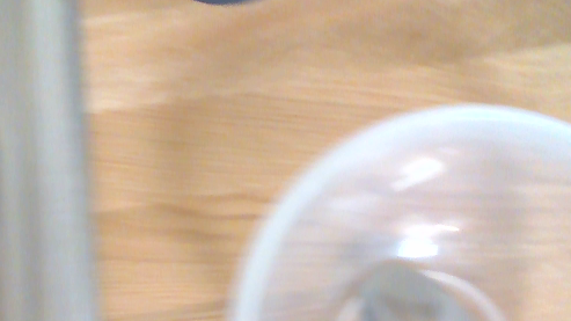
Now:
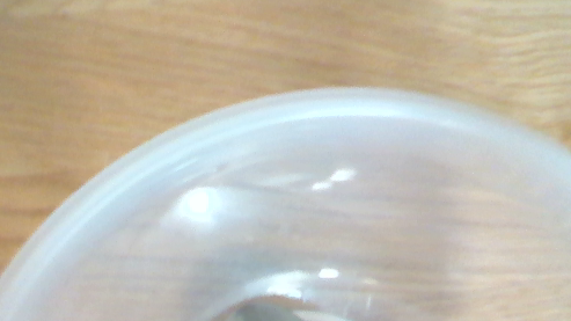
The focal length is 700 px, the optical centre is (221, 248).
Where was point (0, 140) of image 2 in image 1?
[211, 172]
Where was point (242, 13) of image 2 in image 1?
[366, 84]
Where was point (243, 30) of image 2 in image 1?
[367, 95]
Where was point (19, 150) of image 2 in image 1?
[224, 178]
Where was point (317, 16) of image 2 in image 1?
[418, 83]
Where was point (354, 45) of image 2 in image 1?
[445, 100]
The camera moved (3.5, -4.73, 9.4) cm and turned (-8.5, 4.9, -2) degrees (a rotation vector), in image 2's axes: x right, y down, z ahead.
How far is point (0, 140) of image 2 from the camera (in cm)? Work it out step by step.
In image 1: (211, 172)
Lens distortion: small
Corrected for the turn = (211, 172) rotated by (8.5, -4.9, 2) degrees = (154, 62)
Disparity in x = 154 - 0 = 154 px
Pixels from centre = 154 - 221 = -67 px
Depth = (focal length · move right - pixels from centre · move ahead) / disparity = (700 · 3.5 - (-67) · 9.4) / 154 = (2450 - (-629.8)) / 154 = 3079.8 / 154 = 20.0 cm
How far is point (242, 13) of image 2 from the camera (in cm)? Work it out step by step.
In image 1: (366, 84)
Lens distortion: small
Corrected for the turn = (366, 84) rotated by (8.5, -4.9, 2) degrees = (317, -23)
Disparity in x = 317 - 242 = 75 px
Pixels from centre = 317 - 221 = 96 px
Depth = (focal length · move right - pixels from centre · move ahead) / disparity = (700 · 3.5 - 96 · 9.4) / 75 = (2450 - 902.4) / 75 = 1547.6 / 75 = 20.6 cm
